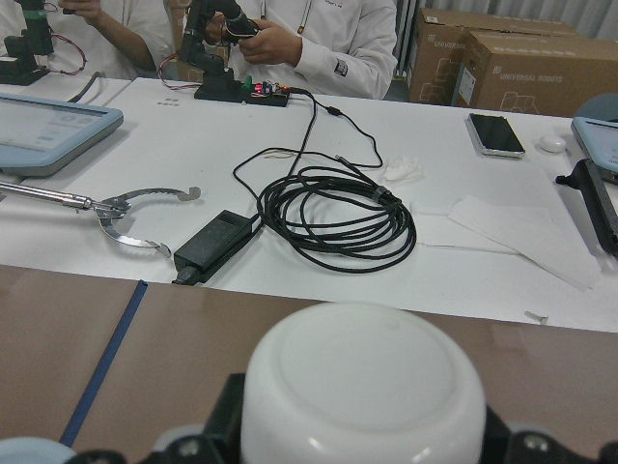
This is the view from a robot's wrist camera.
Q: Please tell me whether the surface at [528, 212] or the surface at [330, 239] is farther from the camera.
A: surface at [528, 212]
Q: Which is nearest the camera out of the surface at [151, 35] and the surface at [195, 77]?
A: surface at [195, 77]
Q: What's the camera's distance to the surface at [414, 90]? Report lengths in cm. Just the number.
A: 276.0
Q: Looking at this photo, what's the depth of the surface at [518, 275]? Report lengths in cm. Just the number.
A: 58.6
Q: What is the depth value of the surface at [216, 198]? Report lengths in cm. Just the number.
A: 68.0
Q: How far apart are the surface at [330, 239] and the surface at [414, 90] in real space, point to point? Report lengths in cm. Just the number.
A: 241.0
